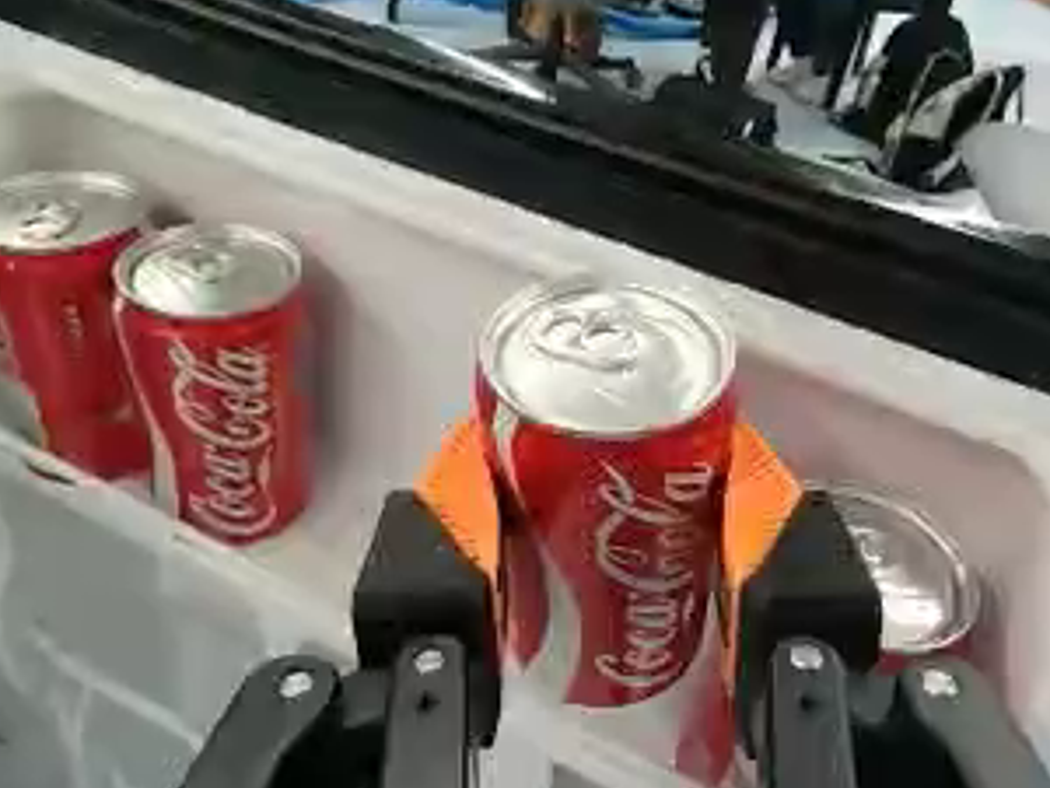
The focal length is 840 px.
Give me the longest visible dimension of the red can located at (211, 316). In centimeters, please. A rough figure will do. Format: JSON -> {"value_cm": 10}
